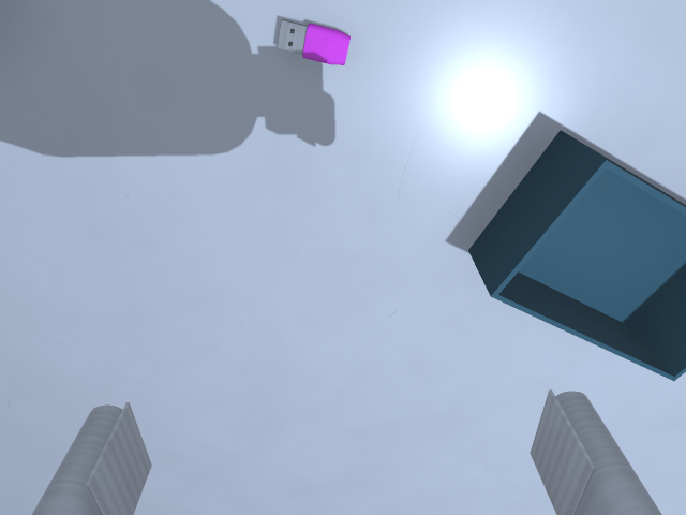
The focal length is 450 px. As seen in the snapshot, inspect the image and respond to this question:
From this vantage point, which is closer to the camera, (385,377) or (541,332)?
(541,332)

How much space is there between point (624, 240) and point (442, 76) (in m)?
0.146

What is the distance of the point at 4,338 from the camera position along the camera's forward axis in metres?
0.303

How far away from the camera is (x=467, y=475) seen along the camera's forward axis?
0.384 m

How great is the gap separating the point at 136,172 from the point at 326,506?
13.00 inches

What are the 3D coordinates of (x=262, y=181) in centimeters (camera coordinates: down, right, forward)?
(-4.1, -4.4, 24.6)

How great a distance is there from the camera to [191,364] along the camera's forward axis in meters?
0.316

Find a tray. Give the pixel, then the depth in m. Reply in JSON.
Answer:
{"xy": [593, 255], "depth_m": 0.268}

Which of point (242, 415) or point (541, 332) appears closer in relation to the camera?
point (541, 332)

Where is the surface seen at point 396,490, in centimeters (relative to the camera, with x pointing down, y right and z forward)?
(20.4, 4.6, 39.4)

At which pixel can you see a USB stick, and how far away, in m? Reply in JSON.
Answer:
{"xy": [314, 42], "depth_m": 0.204}

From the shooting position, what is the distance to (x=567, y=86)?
222 mm

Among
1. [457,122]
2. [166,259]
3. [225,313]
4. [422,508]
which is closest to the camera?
[457,122]

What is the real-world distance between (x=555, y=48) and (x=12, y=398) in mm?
416

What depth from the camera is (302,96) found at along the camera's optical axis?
223 millimetres

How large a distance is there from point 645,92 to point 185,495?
44.3 cm

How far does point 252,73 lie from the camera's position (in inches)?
8.57

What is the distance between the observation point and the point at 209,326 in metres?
0.298

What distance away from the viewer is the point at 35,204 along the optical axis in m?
0.252
